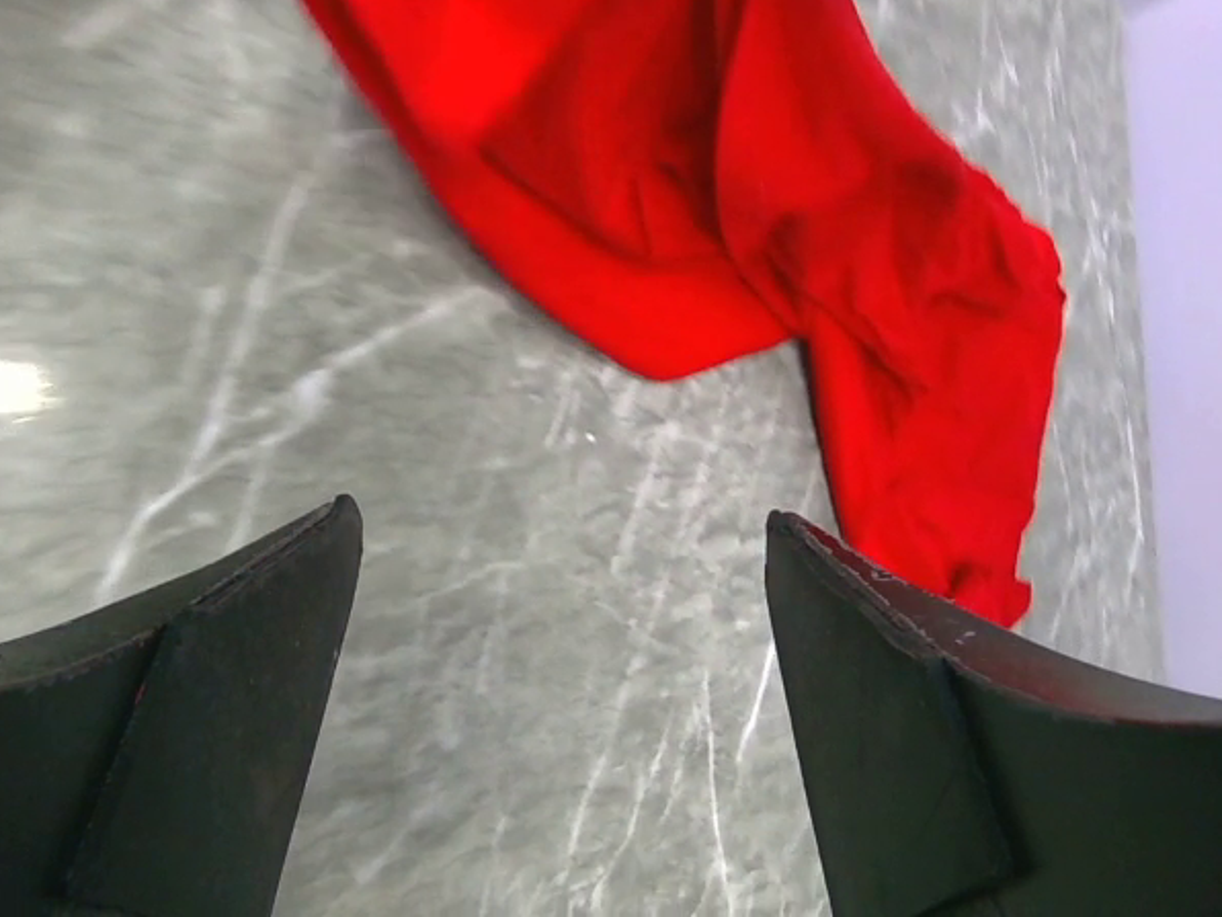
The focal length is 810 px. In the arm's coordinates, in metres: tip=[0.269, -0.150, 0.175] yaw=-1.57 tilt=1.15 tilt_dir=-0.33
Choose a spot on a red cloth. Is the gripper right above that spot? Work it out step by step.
Red cloth: pixel (661, 122)
Going straight down, the gripper lands at: (302, 538)
Gap right in the image ≈ 0.118 m
Gap up in the image ≈ 0.173 m
Image right, in the arm's axes = (cos(yaw), sin(yaw)) = (cos(-1.57), sin(-1.57)) = (0.001, -1.000)
Image up, in the arm's axes = (-sin(yaw), cos(yaw)) = (1.000, 0.001)
Move = gap right × image right + gap up × image up = 0.118 × (0.001, -1.000) + 0.173 × (1.000, 0.001) = (0.173, -0.118) m
Goal = tip + move = (0.269, -0.150) + (0.173, -0.118) = (0.442, -0.268) m
Distance to move = √(0.173² + (-0.118)²) = 0.209 m
Lined up (within 0.02 m)? 0.209 ≥ 0.02, so no
